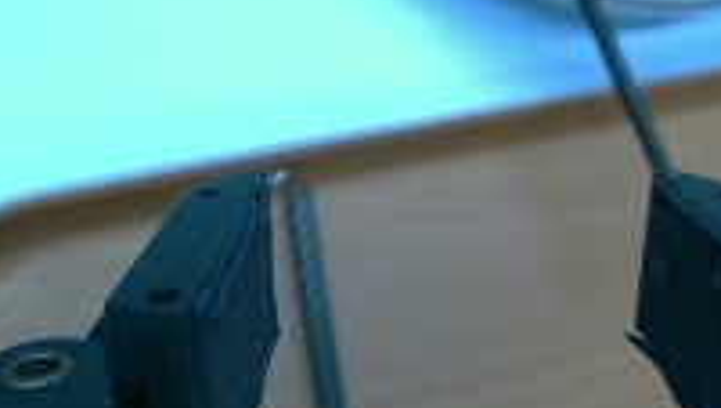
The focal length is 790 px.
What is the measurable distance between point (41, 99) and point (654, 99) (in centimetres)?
16.5

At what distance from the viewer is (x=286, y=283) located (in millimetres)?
186

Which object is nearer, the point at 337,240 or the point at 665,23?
the point at 337,240

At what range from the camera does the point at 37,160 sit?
0.629 ft

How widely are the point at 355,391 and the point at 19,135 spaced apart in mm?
101

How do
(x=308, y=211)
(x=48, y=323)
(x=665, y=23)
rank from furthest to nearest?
(x=665, y=23) > (x=308, y=211) > (x=48, y=323)

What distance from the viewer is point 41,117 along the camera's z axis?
196 millimetres

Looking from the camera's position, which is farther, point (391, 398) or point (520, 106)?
point (520, 106)

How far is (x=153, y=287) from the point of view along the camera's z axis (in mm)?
79

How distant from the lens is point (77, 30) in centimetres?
20.8

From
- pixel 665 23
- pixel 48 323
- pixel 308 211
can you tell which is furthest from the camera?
pixel 665 23

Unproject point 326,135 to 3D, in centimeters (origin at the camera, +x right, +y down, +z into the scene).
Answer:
(-0.9, -1.8, 20.9)

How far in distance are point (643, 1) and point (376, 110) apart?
8.0cm

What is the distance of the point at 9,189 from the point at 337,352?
0.280 ft

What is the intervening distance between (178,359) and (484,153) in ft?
0.478

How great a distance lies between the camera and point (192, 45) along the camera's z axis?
0.212m

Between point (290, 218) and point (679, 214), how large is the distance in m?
0.113

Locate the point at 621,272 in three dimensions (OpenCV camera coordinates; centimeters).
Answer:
(6.9, 1.8, 20.3)

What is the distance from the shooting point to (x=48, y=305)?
0.577 feet

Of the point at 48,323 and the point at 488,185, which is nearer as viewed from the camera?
the point at 48,323

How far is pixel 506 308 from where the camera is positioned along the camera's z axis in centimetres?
19.3

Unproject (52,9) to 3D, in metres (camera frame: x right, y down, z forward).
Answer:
(-0.079, -0.050, 0.209)

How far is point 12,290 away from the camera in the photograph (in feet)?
0.577
